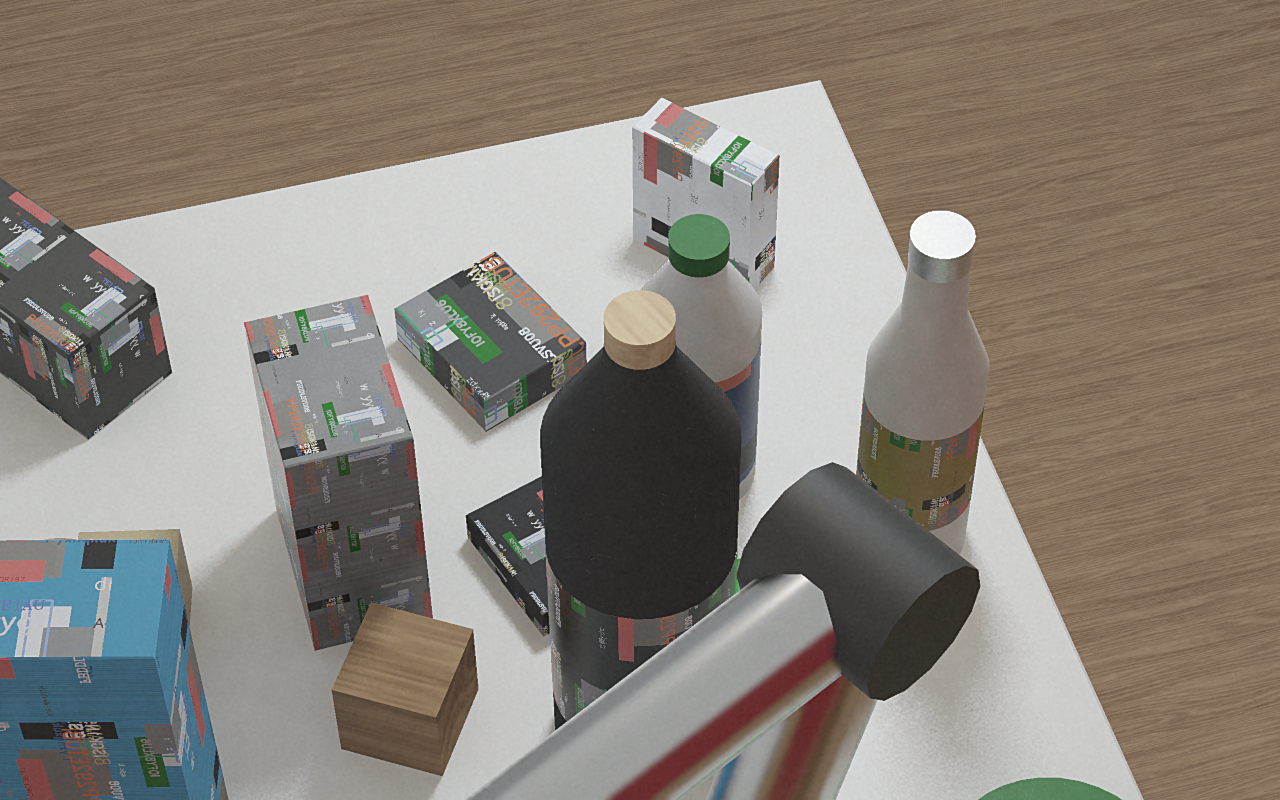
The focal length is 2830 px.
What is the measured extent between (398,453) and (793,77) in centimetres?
160.1

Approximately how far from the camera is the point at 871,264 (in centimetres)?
160.6

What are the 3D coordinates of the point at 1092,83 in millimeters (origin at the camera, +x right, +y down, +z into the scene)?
(459, -321, 2870)

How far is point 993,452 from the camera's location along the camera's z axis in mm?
2572

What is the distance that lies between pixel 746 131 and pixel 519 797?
806 mm

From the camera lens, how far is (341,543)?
1380mm

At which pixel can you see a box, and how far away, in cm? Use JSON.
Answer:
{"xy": [340, 465], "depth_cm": 133.4}

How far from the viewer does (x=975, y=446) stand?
140.9cm

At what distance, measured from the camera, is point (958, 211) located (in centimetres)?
276.0

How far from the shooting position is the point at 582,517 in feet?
4.002

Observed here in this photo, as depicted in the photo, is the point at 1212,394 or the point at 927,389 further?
the point at 1212,394

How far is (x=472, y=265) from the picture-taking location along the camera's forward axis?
5.154ft

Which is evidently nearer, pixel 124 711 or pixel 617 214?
pixel 124 711

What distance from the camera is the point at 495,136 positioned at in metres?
2.827

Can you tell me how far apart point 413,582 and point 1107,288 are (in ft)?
4.614

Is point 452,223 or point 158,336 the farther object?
point 452,223

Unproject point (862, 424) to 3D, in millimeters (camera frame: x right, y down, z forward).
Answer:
(111, 12, 1412)

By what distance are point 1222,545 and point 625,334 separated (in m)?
1.445
